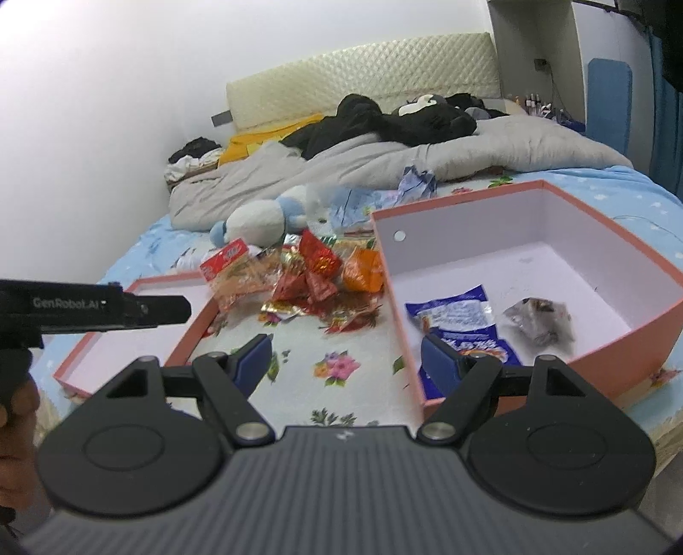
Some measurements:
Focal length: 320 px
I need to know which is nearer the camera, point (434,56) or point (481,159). Point (481,159).
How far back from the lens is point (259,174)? 1082 millimeters.
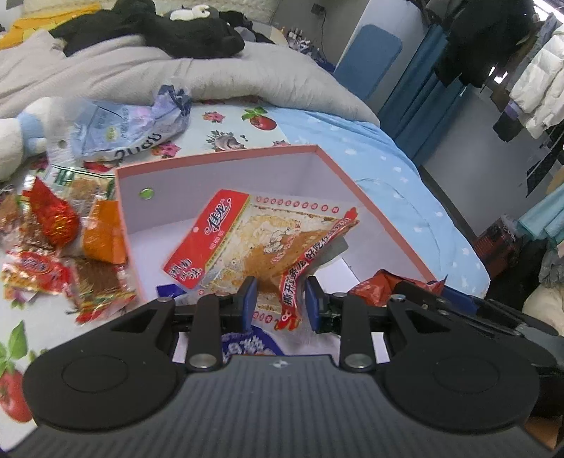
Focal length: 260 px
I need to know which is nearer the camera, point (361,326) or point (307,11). Point (361,326).
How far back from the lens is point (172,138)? 485 millimeters.
